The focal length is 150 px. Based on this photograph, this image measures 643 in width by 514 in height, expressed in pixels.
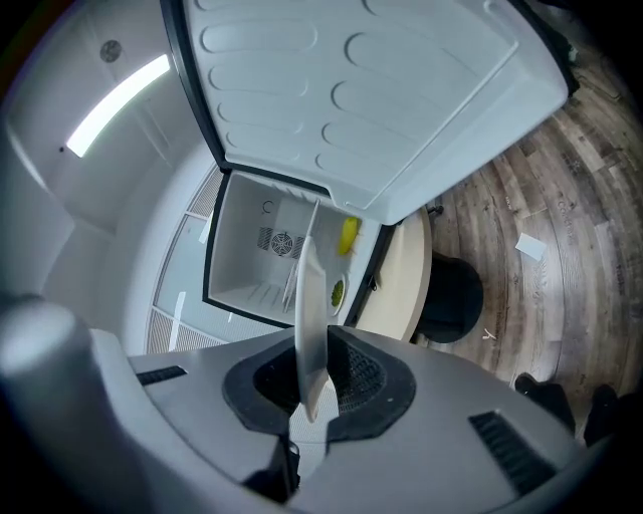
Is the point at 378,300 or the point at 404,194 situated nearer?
the point at 404,194

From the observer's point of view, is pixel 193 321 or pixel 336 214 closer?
pixel 336 214

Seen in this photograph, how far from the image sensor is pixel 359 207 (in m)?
0.27

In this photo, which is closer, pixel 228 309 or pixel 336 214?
pixel 228 309

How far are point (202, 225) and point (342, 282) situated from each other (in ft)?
5.58

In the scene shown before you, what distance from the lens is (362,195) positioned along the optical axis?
0.918ft

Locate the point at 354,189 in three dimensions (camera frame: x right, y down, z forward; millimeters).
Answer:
(61, -127, 280)

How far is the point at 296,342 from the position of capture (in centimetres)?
8.0

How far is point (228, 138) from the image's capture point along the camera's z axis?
216 millimetres

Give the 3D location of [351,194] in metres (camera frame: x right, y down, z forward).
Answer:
(0.054, -0.115, 0.277)

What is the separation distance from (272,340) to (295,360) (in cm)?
1.8

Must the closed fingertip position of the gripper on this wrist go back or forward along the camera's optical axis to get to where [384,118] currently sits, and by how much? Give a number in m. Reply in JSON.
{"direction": "forward", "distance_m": 0.038}

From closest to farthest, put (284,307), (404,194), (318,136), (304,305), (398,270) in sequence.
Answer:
(304,305), (318,136), (404,194), (398,270), (284,307)

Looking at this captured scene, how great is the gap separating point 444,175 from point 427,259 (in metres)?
0.17

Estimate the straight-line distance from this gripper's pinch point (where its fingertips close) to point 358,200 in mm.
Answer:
242

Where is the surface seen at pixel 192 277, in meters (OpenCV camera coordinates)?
(-1.342, 0.245, 1.271)

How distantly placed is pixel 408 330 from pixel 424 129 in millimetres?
328

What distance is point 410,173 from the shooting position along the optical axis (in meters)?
0.19

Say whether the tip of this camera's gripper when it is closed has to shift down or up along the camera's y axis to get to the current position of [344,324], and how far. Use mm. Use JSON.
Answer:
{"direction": "down", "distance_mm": 162}

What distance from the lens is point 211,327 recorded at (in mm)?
1212

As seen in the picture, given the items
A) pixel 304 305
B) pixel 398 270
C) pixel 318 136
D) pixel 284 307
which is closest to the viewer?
pixel 304 305

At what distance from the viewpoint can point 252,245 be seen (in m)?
0.57

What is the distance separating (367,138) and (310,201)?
294mm

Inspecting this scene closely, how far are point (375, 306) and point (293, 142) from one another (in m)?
0.41

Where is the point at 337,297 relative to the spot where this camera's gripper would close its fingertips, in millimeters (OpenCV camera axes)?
(55, 95, 392)

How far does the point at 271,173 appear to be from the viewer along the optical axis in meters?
0.29

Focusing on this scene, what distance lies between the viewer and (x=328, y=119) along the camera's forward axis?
167 mm
